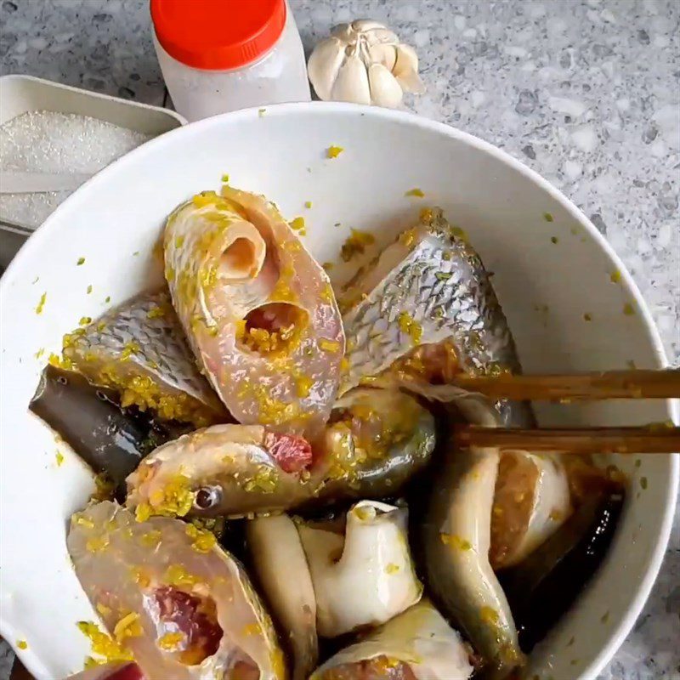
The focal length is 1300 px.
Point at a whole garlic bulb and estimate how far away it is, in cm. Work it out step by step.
Pixel: (364, 65)
Edges: (309, 60), (417, 70)
Apparent size = √((417 − 309)² + (70 − 60)²) = 108 px
True size ≈ 4.8 cm
Distance = focal length × true size / apparent size = 1300 × 4.8 / 108 = 57.8 cm
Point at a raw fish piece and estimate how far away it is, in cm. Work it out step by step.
Pixel: (288, 462)
Edges: (130, 493), (433, 434)
Apparent size = √((433 − 130)² + (493 − 434)²) = 309 px
True size ≈ 11.9 cm
Distance = focal length × true size / apparent size = 1300 × 11.9 / 309 = 50.1 cm
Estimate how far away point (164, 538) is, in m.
0.491
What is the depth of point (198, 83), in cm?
55.0
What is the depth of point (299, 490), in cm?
49.9
